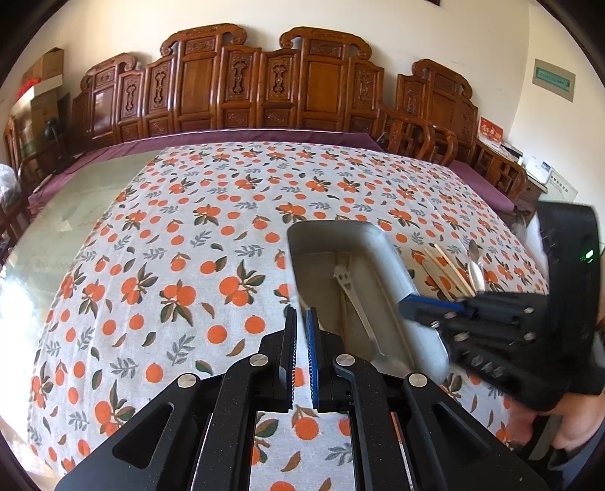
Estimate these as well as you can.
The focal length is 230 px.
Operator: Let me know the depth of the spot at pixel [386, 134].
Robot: 41.4 inches
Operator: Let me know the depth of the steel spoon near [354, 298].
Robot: 10.4 inches
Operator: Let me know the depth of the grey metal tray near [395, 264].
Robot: 9.9 inches
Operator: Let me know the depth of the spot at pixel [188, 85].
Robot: 36.3 inches
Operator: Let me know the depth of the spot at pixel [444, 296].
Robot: 11.0 inches
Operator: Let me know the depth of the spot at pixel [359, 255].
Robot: 12.3 inches
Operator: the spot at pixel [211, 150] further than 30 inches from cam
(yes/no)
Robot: No
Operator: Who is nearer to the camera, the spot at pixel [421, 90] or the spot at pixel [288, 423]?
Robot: The spot at pixel [288, 423]
